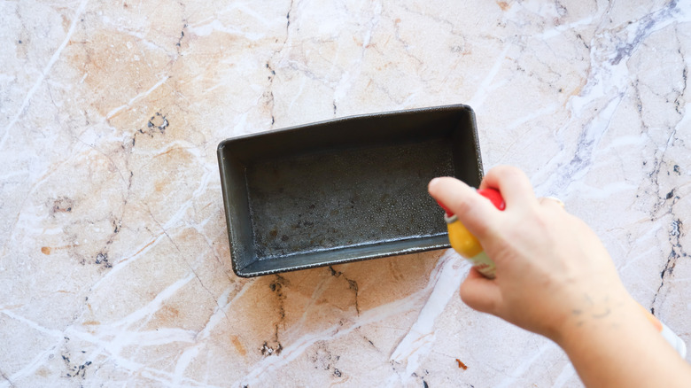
The black loaf pan at 344,188 appears at a camera distance of 53.1 cm.
From the camera's viewpoint, the closer of pixel 431,162 and the red cap at 486,195 is the red cap at 486,195.
From the lens, pixel 181,85 is about 54.7 cm away.
Looking through the camera, pixel 410,136 is about 52.6 cm away.
Along the camera's viewing axis, pixel 162,283 is 53.6 cm out.
